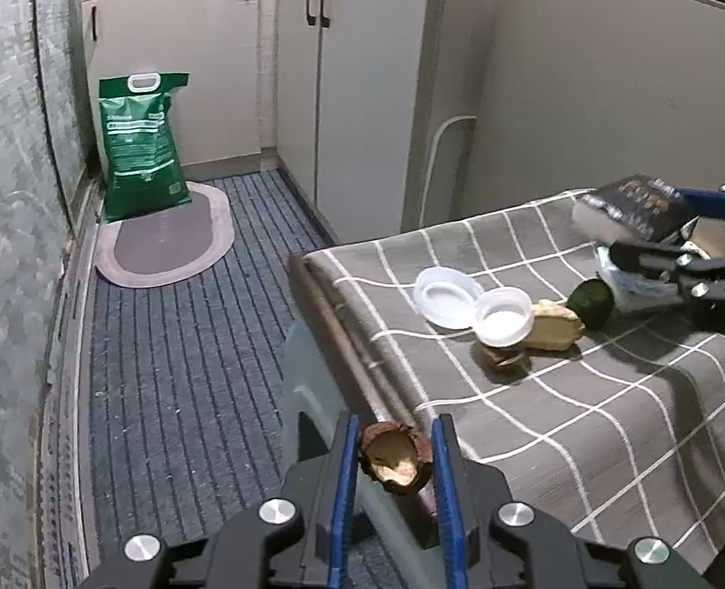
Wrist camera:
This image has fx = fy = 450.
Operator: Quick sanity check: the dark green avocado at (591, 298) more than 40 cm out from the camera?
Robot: No.
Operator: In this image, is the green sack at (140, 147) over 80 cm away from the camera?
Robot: Yes.
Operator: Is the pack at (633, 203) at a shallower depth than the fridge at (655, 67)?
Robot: Yes.
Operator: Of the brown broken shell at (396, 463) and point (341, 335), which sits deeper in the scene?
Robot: point (341, 335)
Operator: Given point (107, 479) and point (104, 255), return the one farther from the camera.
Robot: point (104, 255)
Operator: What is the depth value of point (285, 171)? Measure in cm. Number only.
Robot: 139.3
